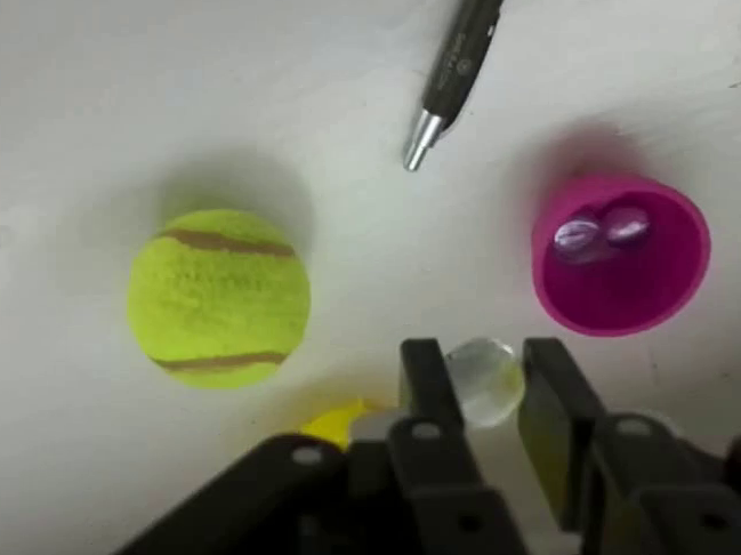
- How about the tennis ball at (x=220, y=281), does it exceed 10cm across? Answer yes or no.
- no
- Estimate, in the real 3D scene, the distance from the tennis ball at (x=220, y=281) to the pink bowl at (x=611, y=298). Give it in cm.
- ~14.2cm
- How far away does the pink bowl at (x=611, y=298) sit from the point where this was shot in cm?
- ~30.3cm
